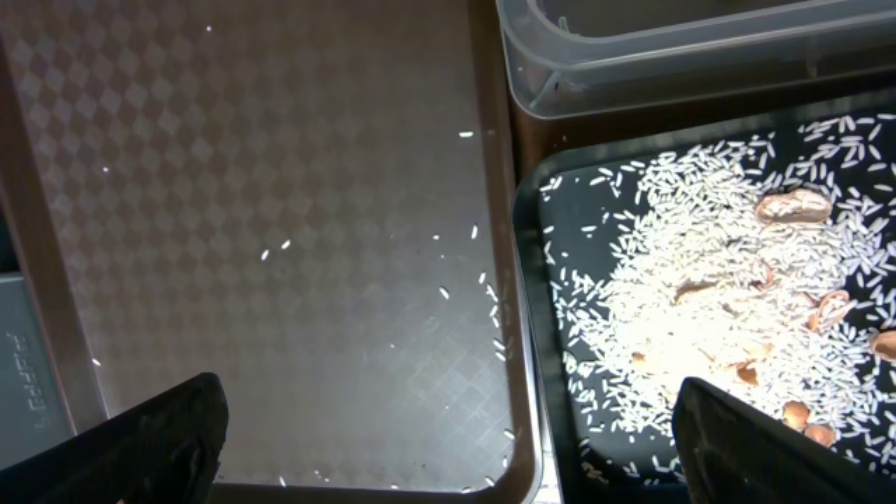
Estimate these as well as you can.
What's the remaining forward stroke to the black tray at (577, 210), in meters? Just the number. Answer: 0.130
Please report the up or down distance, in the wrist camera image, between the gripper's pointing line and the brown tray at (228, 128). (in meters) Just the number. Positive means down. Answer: -0.030
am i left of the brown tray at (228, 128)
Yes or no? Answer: no
